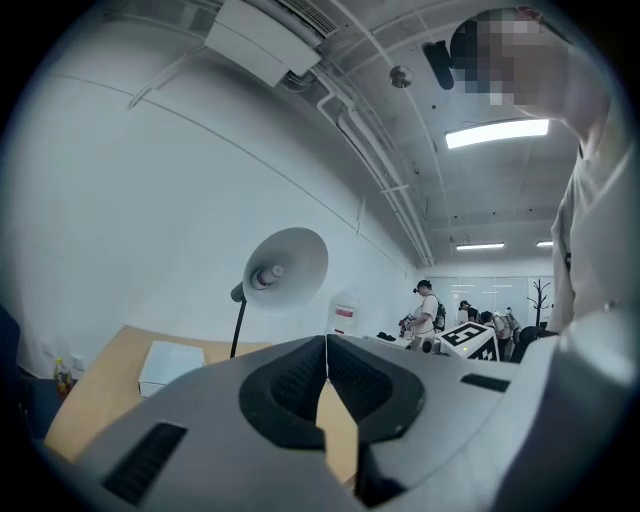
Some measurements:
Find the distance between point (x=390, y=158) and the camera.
1.65 metres

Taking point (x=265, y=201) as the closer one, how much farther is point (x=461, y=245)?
1.84 metres

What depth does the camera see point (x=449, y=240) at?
4.01 metres

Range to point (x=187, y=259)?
0.73 metres

